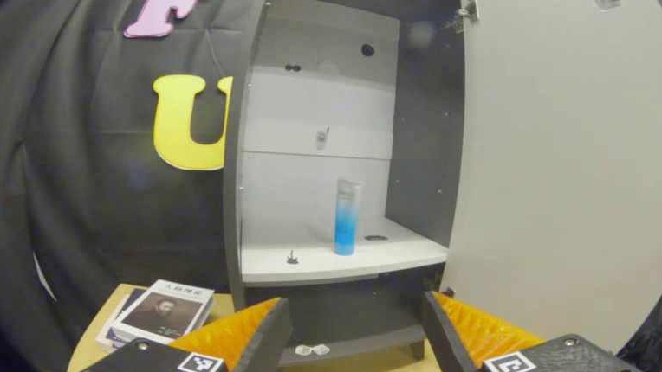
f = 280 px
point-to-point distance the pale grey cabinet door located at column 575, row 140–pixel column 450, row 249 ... 12 inches
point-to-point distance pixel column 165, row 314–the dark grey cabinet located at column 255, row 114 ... 22 inches
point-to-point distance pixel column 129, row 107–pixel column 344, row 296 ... 34 inches
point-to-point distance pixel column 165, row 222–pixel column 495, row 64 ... 36 inches
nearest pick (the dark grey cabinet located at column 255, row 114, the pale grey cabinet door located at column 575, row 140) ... the pale grey cabinet door
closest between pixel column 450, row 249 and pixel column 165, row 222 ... pixel column 450, row 249
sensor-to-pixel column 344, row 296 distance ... 25 inches
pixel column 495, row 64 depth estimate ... 14 inches
